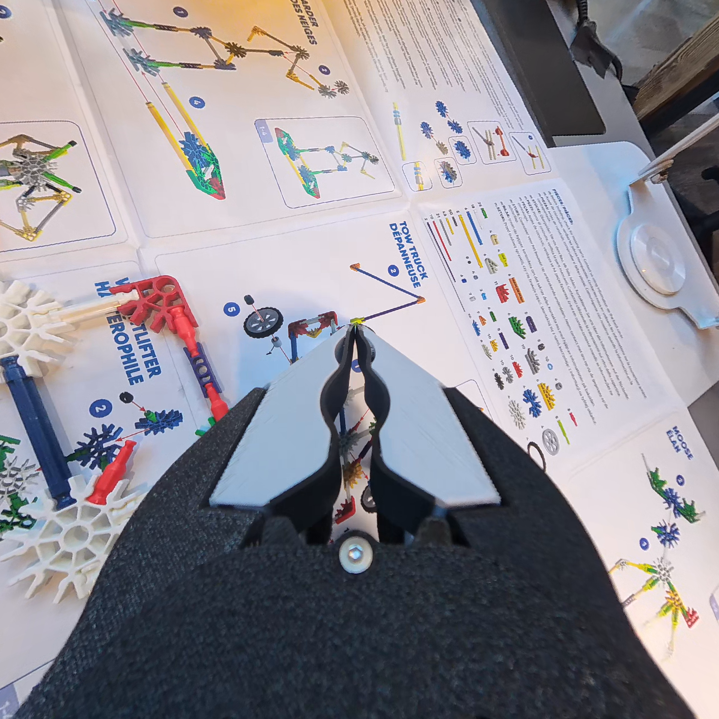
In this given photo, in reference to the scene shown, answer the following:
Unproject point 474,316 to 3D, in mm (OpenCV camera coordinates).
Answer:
(70, -26, 183)

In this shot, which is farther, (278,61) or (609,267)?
(609,267)

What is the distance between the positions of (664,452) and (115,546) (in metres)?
0.30

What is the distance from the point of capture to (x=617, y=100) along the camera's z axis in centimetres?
30.0

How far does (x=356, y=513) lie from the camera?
0.14m

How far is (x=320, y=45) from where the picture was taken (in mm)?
184

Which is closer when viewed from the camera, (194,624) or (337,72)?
(194,624)

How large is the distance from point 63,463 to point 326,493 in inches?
3.91

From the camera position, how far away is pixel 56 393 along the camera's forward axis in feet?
0.36

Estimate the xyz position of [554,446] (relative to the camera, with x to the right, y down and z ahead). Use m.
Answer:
(0.117, 0.052, 0.181)

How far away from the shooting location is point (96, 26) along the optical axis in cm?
14.2

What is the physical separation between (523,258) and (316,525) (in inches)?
8.11

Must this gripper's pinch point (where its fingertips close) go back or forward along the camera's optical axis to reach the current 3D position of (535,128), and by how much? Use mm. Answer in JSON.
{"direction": "forward", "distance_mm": 86}

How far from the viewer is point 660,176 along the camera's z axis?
0.811 ft

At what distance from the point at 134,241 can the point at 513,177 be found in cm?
24.1

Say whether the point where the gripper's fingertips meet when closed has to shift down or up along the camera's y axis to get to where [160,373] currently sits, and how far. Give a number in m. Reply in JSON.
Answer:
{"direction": "down", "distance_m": 0.020}

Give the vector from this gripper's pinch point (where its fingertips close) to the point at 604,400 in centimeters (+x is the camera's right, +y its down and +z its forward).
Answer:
(16.4, 4.2, 4.9)

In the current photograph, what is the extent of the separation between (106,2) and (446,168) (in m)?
0.19

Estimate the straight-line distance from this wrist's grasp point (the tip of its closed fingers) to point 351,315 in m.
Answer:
0.01

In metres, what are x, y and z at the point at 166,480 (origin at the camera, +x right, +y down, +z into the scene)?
(-0.043, 0.027, 0.068)

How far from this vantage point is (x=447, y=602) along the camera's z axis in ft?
0.15

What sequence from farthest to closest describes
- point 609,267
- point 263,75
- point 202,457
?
1. point 609,267
2. point 263,75
3. point 202,457

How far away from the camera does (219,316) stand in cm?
13.5

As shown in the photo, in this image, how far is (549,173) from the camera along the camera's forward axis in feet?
0.76

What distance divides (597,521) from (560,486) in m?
0.03

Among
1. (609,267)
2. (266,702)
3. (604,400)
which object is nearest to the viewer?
(266,702)

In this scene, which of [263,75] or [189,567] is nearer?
[189,567]
